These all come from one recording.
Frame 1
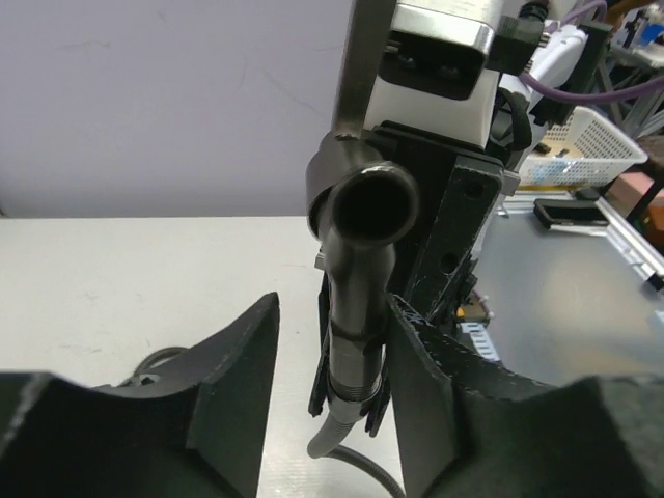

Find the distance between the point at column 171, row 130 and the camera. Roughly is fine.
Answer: About 71 cm
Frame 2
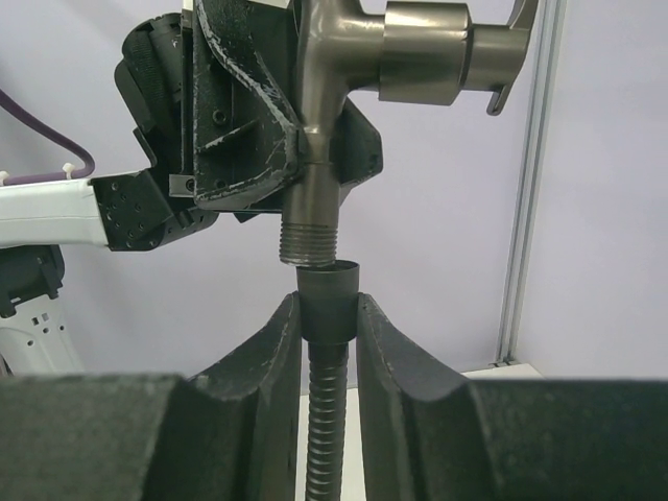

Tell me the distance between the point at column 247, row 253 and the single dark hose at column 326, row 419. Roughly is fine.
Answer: About 64 cm
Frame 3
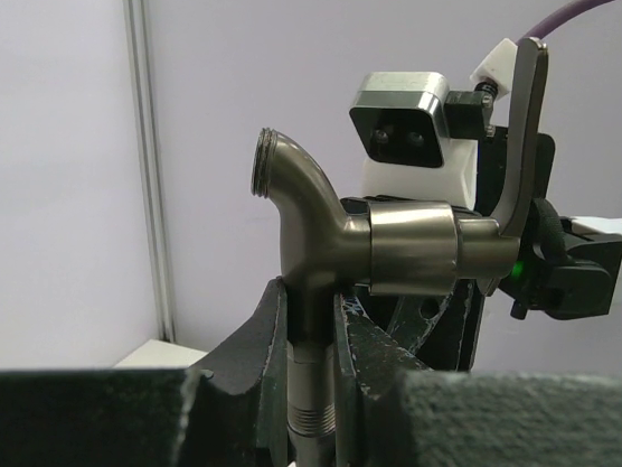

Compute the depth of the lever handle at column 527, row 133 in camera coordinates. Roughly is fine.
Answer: About 13 cm
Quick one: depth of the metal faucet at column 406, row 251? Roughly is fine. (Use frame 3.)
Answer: About 13 cm
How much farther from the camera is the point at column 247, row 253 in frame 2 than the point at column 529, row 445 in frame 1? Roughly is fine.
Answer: 72 cm
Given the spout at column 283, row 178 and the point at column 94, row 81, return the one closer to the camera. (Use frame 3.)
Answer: The spout at column 283, row 178
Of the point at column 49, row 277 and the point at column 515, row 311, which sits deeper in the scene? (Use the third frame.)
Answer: The point at column 49, row 277
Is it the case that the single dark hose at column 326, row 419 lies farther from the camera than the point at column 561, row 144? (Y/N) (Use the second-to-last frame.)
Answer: N
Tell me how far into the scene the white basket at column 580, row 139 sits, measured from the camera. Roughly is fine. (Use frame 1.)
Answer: About 114 cm
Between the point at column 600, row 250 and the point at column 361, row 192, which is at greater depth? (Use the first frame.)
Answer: The point at column 600, row 250
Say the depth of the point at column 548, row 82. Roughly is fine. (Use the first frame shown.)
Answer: About 39 cm
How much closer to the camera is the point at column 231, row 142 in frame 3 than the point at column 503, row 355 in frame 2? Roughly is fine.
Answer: 13 cm
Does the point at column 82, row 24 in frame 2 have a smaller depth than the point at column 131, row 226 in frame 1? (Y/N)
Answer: Y
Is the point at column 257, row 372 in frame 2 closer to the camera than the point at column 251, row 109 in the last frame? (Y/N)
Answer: Y
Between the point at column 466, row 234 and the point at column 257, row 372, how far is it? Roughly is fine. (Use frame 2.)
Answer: About 82 cm
